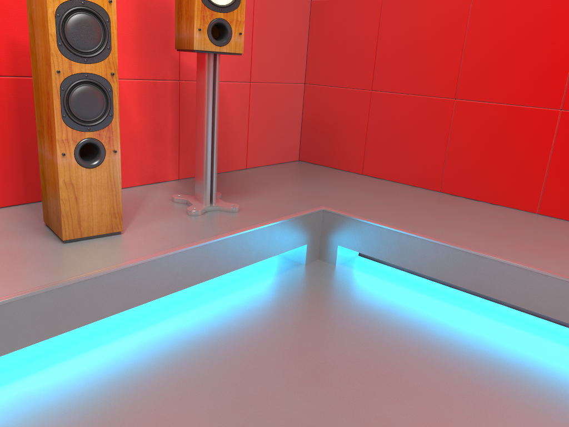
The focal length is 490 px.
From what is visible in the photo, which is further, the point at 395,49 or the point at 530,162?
the point at 395,49

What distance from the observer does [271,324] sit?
1709mm

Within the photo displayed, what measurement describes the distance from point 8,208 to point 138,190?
21.9 inches

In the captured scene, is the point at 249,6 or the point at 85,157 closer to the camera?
the point at 85,157

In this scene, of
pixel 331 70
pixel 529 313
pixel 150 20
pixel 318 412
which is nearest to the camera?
pixel 318 412

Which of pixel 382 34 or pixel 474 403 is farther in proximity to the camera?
pixel 382 34

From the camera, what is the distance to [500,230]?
6.91 feet

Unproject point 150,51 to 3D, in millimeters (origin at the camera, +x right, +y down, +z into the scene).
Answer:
(-616, -747, 2271)

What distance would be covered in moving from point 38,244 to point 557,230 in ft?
6.82

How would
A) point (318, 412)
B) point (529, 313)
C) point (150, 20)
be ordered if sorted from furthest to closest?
1. point (150, 20)
2. point (529, 313)
3. point (318, 412)

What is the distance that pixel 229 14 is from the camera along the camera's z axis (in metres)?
1.86

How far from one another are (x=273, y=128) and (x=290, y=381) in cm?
192

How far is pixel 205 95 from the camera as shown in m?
1.96

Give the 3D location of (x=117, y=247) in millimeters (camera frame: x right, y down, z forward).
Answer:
(-552, 113, 1629)

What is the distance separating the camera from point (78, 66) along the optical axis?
1.51 metres

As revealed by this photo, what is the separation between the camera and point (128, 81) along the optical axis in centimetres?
222

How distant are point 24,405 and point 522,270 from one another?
1.59 meters

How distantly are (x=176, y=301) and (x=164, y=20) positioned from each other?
132 centimetres

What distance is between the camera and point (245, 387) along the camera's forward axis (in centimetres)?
137

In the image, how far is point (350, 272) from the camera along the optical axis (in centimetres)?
219

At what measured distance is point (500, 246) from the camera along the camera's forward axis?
6.26ft

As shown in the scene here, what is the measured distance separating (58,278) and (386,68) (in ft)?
6.89

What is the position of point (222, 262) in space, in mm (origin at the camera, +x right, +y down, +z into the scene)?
(-228, 179, 1817)
